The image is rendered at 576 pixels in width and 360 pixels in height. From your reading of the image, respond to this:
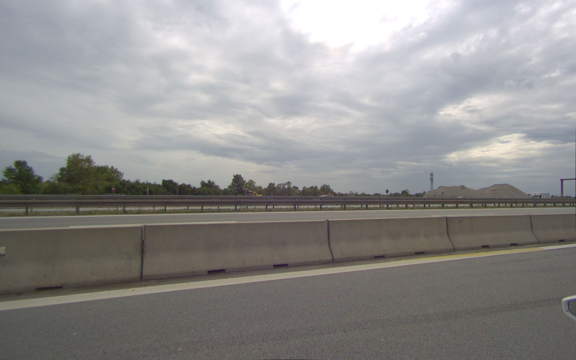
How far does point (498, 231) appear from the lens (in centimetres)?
837

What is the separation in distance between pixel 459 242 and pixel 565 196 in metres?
38.5

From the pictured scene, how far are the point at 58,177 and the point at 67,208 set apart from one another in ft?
185

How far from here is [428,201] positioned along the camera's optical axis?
24.4 m

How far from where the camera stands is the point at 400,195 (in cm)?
2362

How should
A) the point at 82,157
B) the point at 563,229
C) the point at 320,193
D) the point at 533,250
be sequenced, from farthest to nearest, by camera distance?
the point at 82,157
the point at 320,193
the point at 563,229
the point at 533,250

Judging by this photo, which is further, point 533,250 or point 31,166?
point 31,166

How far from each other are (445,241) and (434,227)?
0.42 m

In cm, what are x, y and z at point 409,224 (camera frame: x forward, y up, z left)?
(711, -99, -286)

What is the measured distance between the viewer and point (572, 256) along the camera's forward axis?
675 cm

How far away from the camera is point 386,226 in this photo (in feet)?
22.4

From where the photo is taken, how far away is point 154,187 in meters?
55.3

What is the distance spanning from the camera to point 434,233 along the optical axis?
7.39 meters

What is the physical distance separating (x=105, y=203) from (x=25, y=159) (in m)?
86.3

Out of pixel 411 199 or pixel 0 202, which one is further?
pixel 411 199

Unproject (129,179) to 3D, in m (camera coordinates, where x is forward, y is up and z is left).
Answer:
(53.00, 0.50, 28.81)

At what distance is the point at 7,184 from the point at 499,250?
86726mm

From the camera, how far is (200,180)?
75093 mm

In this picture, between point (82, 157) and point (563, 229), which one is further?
point (82, 157)

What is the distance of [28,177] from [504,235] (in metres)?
102

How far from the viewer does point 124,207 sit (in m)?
18.7

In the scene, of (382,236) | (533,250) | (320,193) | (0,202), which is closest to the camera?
(382,236)

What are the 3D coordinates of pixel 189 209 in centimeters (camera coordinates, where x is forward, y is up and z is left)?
(1694, -153, 580)
